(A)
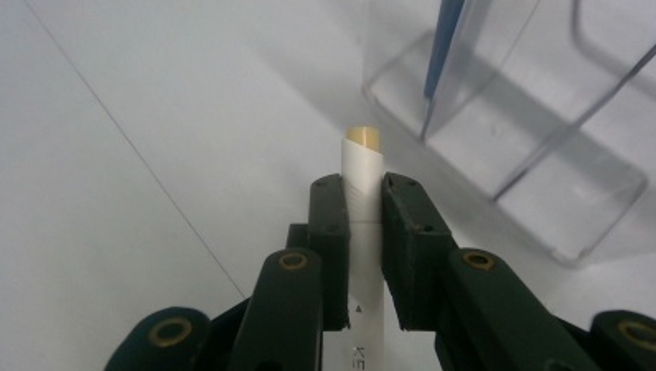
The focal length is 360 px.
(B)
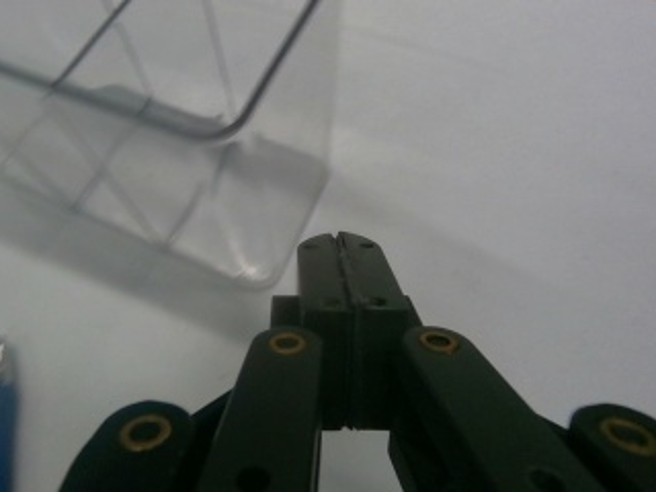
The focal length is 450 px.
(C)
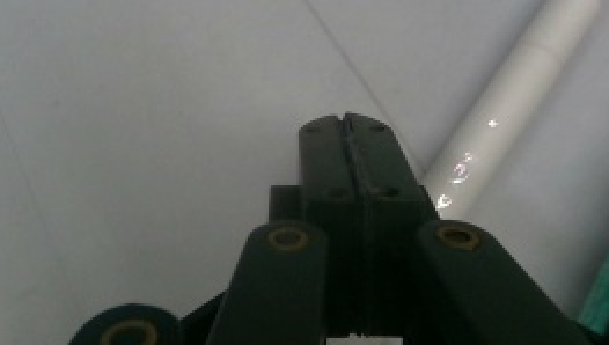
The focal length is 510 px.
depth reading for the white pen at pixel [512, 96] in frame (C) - 124 mm
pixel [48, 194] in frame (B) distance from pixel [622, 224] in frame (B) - 217 mm
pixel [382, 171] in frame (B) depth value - 175 mm
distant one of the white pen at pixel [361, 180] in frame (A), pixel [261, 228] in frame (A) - pixel [261, 228] in frame (A)
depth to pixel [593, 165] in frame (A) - 158 mm
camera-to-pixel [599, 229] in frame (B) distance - 167 mm
